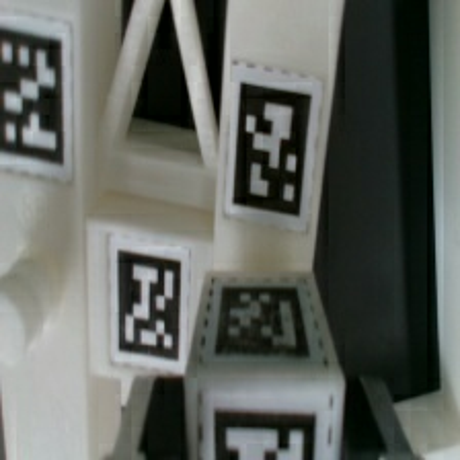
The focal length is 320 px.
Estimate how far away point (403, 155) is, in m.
0.188
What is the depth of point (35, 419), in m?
0.116
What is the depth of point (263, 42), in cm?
9.1
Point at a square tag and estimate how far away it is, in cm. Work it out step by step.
Location: (276, 113)
Edges: (231, 143), (312, 152)
Span in the image = sqrt((312 - 231)^2 + (152 - 143)^2) = 81 px
Actual span: about 2.4 cm
Depth = focal length * actual span / span in the image = 320 * 2.4 / 81 = 9.5 cm
